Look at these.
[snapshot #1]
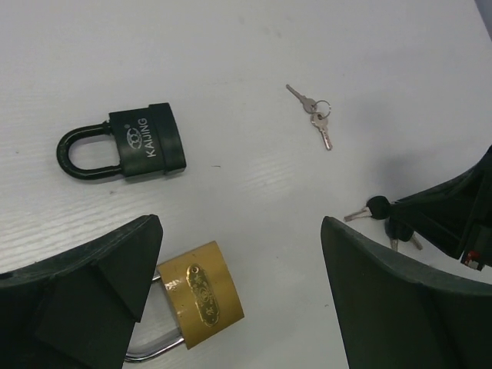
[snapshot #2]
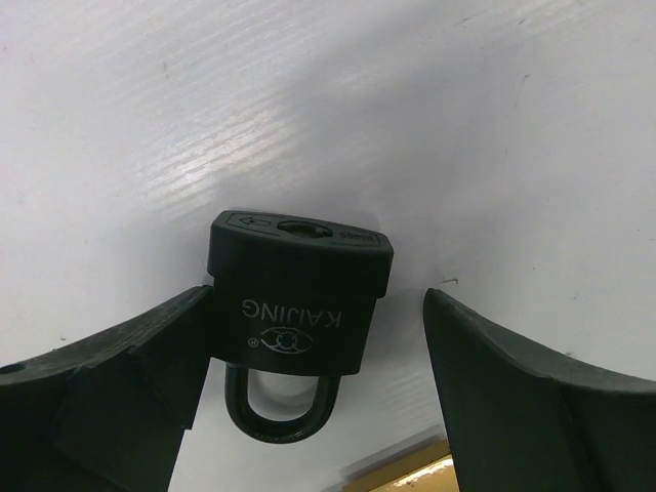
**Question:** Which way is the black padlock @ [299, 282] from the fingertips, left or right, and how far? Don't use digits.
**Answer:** Left by five millimetres

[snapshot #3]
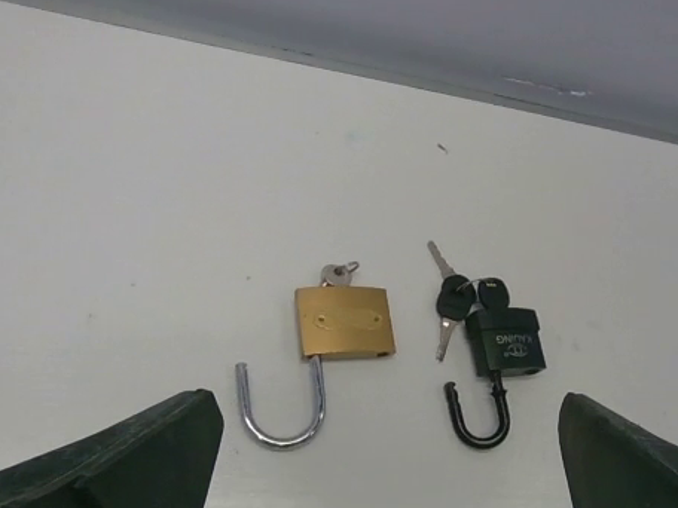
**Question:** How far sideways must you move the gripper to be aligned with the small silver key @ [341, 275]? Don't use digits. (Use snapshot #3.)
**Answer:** Left by forty-six millimetres

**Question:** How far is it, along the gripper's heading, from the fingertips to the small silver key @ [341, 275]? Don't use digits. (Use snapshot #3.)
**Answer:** Two hundred twenty-eight millimetres

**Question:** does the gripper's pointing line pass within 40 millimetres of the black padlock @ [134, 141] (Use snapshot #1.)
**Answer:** No

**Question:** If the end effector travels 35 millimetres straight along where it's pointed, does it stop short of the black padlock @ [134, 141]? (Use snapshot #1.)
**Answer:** Yes

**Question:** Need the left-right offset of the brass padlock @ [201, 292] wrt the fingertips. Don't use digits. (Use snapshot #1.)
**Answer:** Left by thirty-two millimetres

